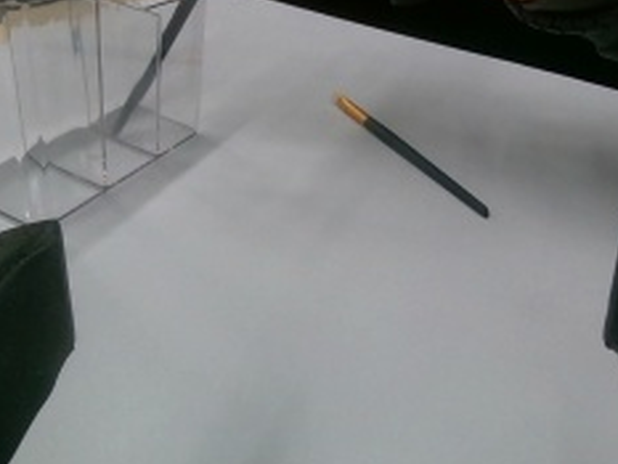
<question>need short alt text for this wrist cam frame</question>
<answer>Slim makeup-style brush and clear organizer on white surface</answer>
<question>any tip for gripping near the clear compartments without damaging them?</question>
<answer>Grip gently, the clear walls could scratch or crack.</answer>
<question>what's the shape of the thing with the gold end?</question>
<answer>It's long, thin and straight, like a stick.</answer>
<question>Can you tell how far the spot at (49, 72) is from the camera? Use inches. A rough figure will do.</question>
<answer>9 inches</answer>
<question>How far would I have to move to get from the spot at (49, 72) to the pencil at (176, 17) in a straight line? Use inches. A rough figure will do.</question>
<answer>3 inches</answer>
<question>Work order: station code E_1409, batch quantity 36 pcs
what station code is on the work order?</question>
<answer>E_1409</answer>
